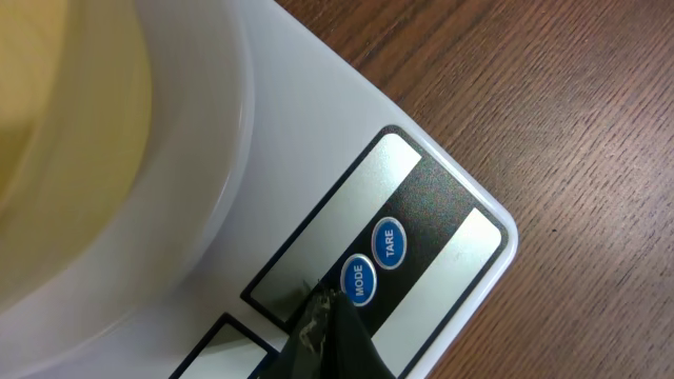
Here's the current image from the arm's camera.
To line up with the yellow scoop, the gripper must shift left.
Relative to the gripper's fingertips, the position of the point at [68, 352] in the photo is lower.
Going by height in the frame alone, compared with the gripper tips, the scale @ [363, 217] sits higher.
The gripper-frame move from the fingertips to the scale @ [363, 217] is 1 centimeter right, 2 centimeters up and 2 centimeters forward.
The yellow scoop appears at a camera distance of 8 centimeters.
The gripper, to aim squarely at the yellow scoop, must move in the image up.
